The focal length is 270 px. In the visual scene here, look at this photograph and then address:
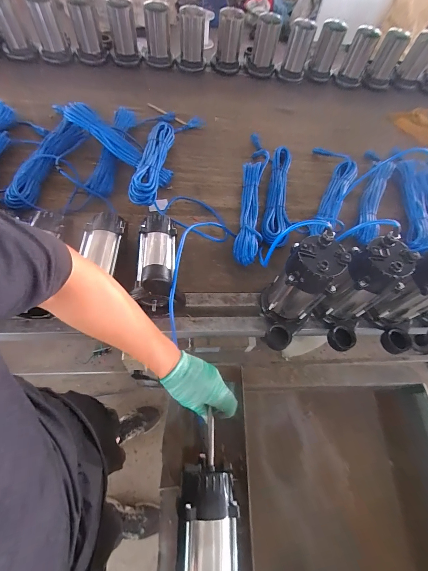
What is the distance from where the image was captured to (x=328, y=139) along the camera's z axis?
36.21 inches

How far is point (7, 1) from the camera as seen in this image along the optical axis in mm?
828

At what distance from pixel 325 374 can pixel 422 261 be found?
29.3cm

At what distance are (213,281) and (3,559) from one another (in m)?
0.56

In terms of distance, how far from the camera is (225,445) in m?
0.52

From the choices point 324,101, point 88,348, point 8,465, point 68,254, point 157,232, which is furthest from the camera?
point 88,348

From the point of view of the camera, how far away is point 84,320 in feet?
1.28

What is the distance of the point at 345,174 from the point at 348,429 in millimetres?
711

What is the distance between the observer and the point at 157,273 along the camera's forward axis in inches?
19.34

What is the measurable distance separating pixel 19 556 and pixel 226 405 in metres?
0.30

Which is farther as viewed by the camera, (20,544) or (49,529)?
(49,529)

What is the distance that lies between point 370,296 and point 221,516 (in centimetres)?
45.9

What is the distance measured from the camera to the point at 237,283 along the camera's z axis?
0.69 m

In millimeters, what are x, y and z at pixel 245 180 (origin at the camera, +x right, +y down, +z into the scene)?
(87, -294, 763)

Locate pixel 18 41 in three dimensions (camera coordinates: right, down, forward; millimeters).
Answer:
(-676, -841, 939)

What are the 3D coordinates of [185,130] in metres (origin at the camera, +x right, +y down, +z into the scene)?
(-0.095, -0.524, 0.919)

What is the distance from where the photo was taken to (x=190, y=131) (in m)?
0.92

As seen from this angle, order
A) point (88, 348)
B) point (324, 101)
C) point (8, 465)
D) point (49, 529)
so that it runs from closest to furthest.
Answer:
point (8, 465), point (49, 529), point (324, 101), point (88, 348)

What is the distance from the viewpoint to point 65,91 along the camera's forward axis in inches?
41.81

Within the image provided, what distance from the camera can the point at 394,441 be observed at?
63.3 centimetres

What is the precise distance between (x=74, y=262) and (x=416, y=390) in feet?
2.48

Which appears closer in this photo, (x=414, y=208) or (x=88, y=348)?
(x=414, y=208)
